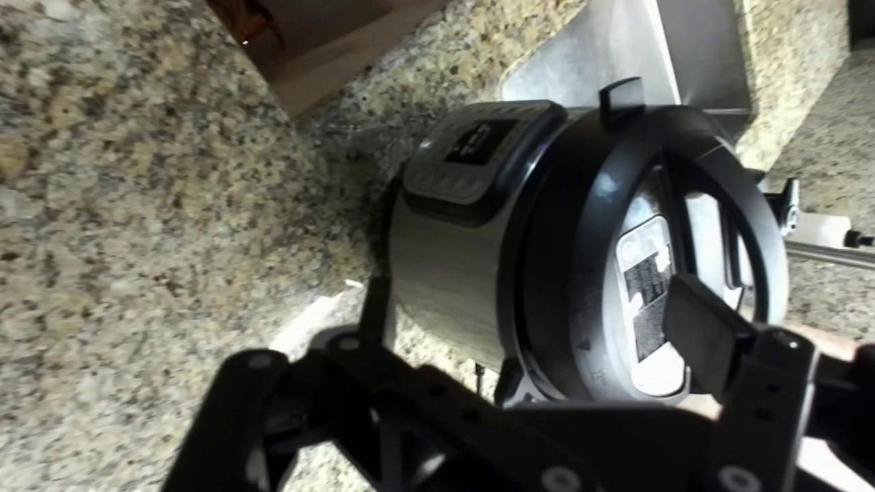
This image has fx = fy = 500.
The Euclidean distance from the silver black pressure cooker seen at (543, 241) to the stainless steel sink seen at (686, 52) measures 72.3 centimetres.
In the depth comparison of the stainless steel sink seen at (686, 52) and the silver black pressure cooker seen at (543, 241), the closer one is the silver black pressure cooker.
